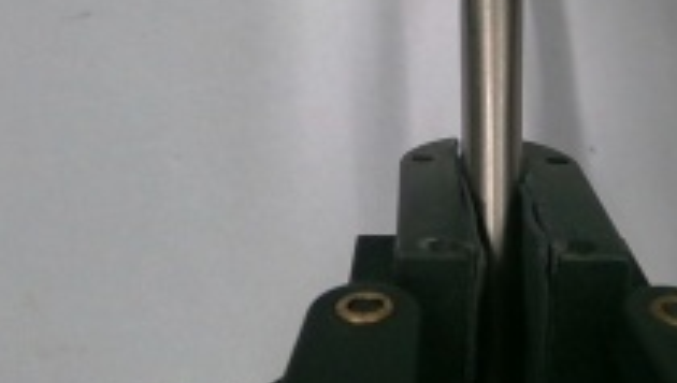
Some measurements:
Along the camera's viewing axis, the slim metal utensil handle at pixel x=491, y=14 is 0.091 meters out.
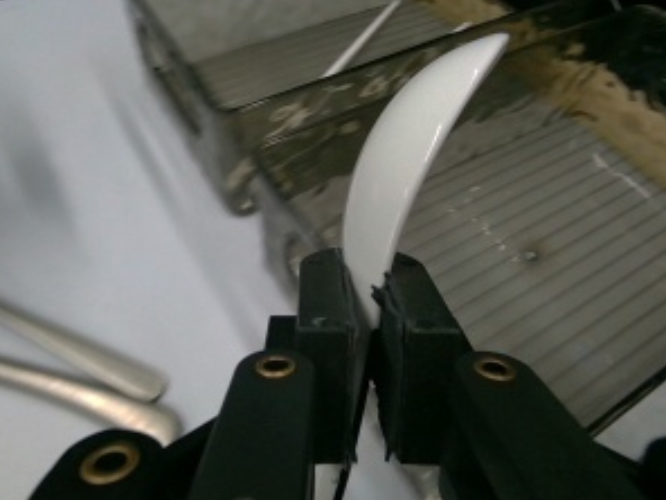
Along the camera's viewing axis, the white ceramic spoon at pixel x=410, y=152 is 0.090 meters out.
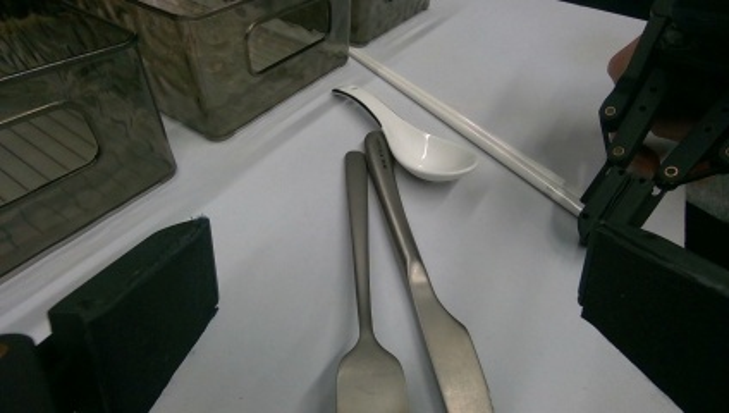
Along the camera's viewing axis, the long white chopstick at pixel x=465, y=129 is 0.267 meters out.
